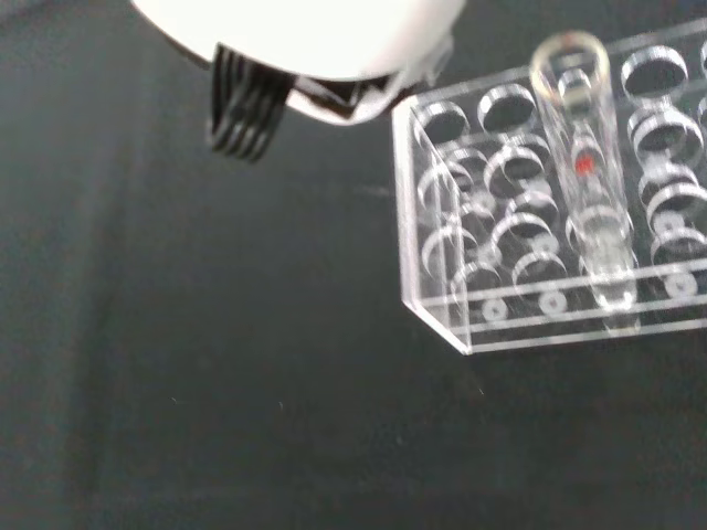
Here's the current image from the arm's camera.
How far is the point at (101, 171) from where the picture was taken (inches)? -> ~16.7 inches
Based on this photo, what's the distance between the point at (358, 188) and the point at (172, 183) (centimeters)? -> ~12.1 centimeters
